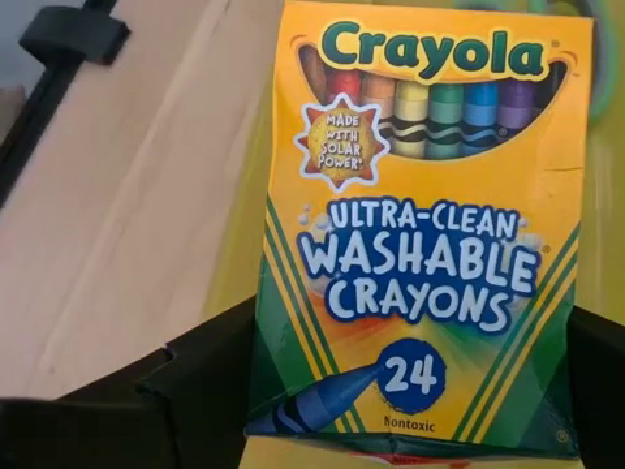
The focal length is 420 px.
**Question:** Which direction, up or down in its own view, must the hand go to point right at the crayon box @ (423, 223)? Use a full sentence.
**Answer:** For the jaws to point directly at the crayon box @ (423, 223), the camera frame direction is up.

